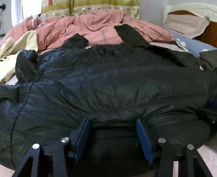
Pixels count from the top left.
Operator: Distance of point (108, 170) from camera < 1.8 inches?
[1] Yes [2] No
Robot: 2
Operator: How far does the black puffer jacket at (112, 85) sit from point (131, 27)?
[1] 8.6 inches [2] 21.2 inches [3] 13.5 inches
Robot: 2
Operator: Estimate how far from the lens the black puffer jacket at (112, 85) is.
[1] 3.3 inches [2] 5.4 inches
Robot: 2
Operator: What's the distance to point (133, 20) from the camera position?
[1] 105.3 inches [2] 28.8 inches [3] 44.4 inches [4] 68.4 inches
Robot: 2
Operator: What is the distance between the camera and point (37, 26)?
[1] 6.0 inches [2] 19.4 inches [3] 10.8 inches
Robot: 2
